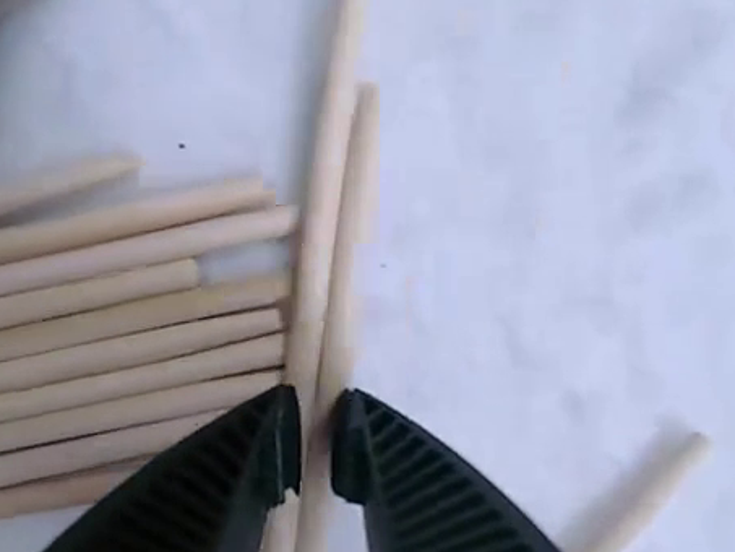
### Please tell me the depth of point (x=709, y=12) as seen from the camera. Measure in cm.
Roughly 11.3 cm from the viewpoint.

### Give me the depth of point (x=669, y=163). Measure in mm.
Looks like 118 mm.

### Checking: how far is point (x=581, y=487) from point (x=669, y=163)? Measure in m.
It comes to 0.057 m.

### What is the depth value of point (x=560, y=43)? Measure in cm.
It's about 11.4 cm away.

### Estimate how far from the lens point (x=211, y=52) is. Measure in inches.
Close to 4.6 in.

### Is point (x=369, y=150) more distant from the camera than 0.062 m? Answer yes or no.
Yes.

